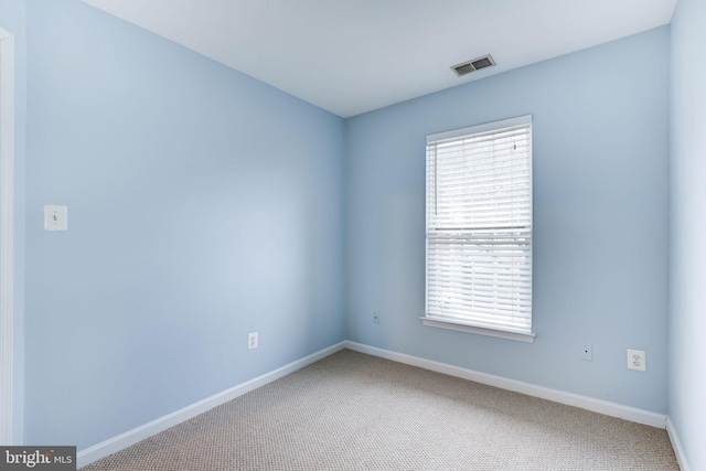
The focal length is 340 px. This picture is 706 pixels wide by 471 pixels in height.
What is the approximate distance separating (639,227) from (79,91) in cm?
326

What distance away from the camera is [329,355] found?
11.0ft

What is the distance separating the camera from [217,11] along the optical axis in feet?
6.24

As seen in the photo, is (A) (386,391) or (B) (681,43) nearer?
(B) (681,43)

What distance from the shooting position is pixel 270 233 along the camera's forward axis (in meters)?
2.81

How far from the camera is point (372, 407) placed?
2.36m

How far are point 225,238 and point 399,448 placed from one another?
68.8 inches

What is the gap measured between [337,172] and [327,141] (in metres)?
0.32

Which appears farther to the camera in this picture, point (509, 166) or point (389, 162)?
point (389, 162)

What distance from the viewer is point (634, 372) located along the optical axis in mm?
2117

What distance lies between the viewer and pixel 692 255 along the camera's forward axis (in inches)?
61.9

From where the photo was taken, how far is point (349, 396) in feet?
8.26

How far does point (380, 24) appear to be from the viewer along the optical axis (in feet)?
6.62

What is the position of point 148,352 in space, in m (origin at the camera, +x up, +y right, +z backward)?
(-0.70, -1.22, -2.04)

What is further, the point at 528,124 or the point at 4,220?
the point at 528,124

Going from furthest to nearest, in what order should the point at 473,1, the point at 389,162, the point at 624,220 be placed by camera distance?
the point at 389,162 > the point at 624,220 > the point at 473,1

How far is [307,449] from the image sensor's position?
6.19 ft

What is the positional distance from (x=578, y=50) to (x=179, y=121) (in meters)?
2.67

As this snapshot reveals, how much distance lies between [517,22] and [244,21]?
1594 millimetres

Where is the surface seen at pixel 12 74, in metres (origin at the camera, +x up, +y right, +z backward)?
(0.73, -1.53, -1.54)

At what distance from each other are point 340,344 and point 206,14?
2.93 metres

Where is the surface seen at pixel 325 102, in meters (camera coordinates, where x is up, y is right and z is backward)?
(1.23, -0.25, -3.16)

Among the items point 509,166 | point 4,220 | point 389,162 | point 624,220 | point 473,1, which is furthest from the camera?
point 389,162
